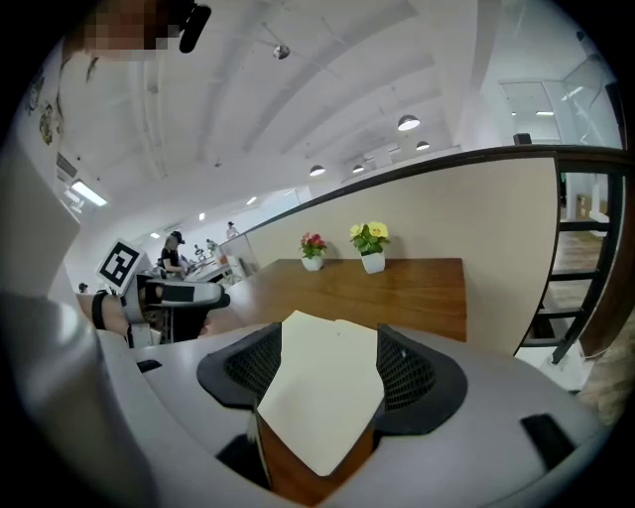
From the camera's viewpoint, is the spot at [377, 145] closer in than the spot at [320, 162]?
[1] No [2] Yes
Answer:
[2] Yes
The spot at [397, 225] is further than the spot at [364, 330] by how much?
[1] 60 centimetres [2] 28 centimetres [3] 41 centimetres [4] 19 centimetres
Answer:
[4] 19 centimetres
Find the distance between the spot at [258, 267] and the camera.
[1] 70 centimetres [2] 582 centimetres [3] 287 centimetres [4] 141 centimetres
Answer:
[4] 141 centimetres
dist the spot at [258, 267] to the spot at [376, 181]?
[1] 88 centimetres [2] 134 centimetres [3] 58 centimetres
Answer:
[2] 134 centimetres
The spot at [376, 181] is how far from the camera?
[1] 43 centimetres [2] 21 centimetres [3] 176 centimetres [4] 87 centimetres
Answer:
[1] 43 centimetres
